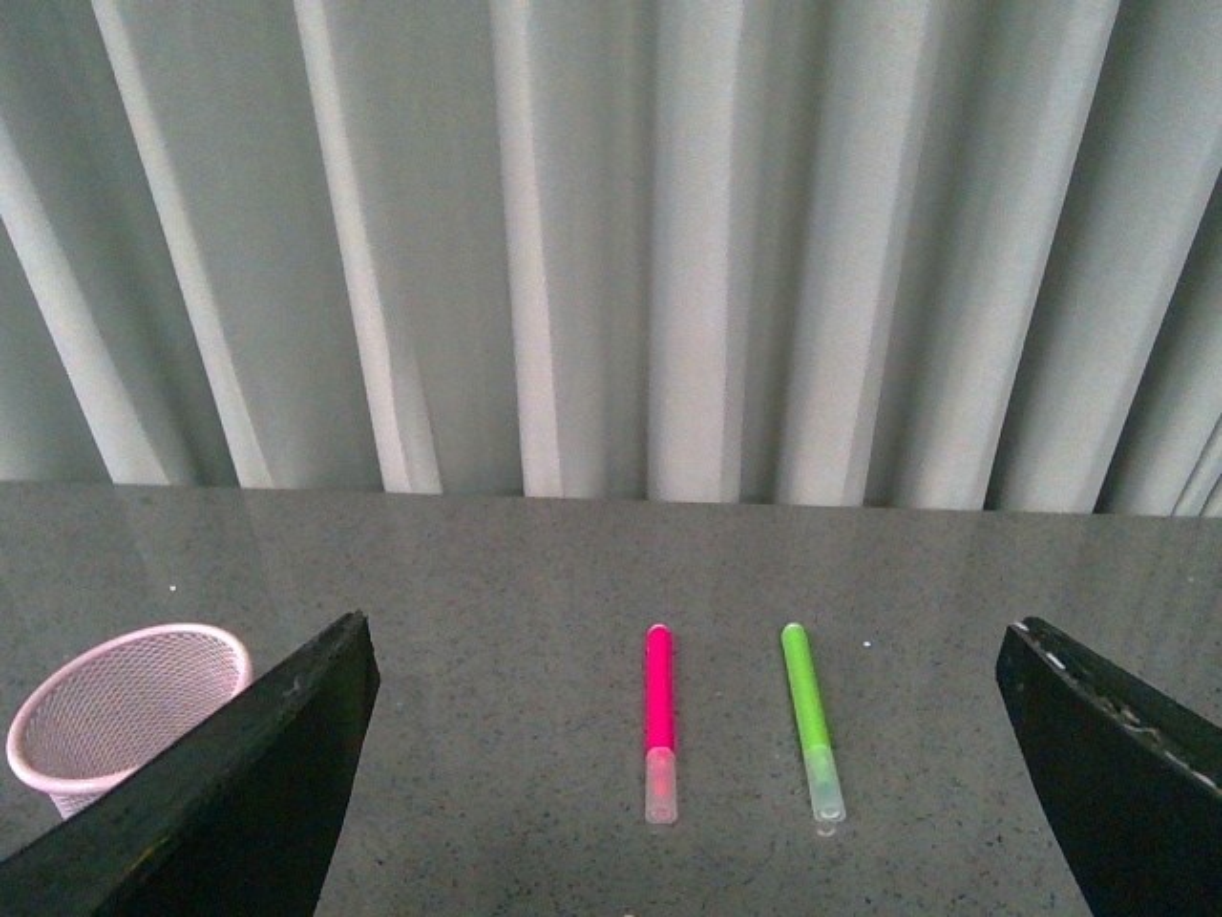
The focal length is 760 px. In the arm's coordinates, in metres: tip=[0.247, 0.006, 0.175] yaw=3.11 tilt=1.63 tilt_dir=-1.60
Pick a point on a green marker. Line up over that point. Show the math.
Green marker: at (808, 707)
Going straight down, the gripper lands: below the image
Error right in the image ≈ 0.095 m
Error up in the image ≈ 0.245 m
Image right, in the arm's axes = (cos(yaw), sin(yaw)) = (cos(3.11), sin(3.11)) = (-1.000, 0.032)
Image up, in the arm's axes = (-sin(yaw), cos(yaw)) = (-0.032, -1.000)
Move = error right × image right + error up × image up = 0.095 × (-1.000, 0.032) + 0.245 × (-0.032, -1.000) = (-0.103, -0.242) m
Goal = tip + move = (0.247, 0.006) + (-0.103, -0.242) = (0.144, -0.236) m
Length of the move = √((-0.103)² + (-0.242)²) = 0.263 m
Lined up before the move (within 0.02 m)? 0.263 ≥ 0.02, so no
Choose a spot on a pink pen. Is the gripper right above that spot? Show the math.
Pink pen: at (659, 688)
Going straight down, the gripper lands: below the image
Error right in the image ≈ 0.011 m
Error up in the image ≈ 0.260 m
Image right, in the arm's axes = (cos(yaw), sin(yaw)) = (cos(3.11), sin(3.11)) = (-1.000, 0.032)
Image up, in the arm's axes = (-sin(yaw), cos(yaw)) = (-0.032, -1.000)
Move = error right × image right + error up × image up = 0.011 × (-1.000, 0.032) + 0.260 × (-0.032, -1.000) = (-0.019, -0.260) m
Goal = tip + move = (0.247, 0.006) + (-0.019, -0.260) = (0.228, -0.254) m
Length of the move = √((-0.019)² + (-0.260)²) = 0.261 m
Lined up (within 0.02 m)? 0.261 ≥ 0.02, so no
